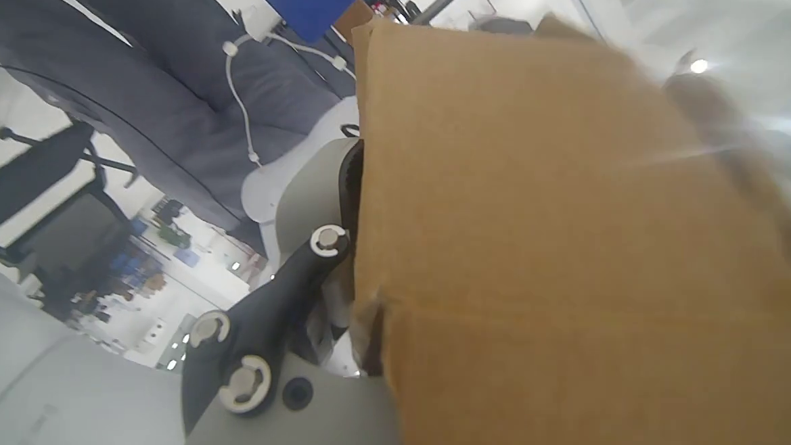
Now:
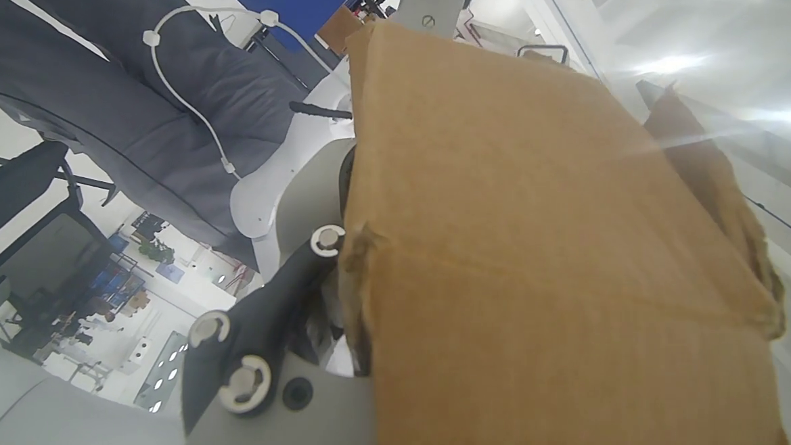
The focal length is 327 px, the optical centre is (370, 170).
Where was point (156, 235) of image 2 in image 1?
[174, 220]
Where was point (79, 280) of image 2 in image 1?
[101, 258]
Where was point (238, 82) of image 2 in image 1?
[256, 72]
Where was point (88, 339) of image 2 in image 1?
[107, 318]
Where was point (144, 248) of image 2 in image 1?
[163, 232]
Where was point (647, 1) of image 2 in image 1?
[677, 1]
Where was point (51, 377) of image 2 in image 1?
[74, 337]
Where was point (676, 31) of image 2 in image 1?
[706, 33]
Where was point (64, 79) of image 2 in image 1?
[94, 64]
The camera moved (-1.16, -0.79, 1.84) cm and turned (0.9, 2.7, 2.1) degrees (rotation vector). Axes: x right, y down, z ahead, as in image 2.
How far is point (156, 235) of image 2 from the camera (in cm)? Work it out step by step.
In image 1: (174, 220)
Lens distortion: small
Without the rotation = (174, 220) rotated by (-0.9, -2.7, -2.1) degrees = (154, 235)
Disparity in x = 154 - 156 = -2 px, too small to triangulate
Estimated depth: about 517.1 cm
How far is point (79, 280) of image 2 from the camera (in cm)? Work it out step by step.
In image 1: (101, 258)
Lens distortion: too large to triangulate
Estimated depth: about 162.7 cm
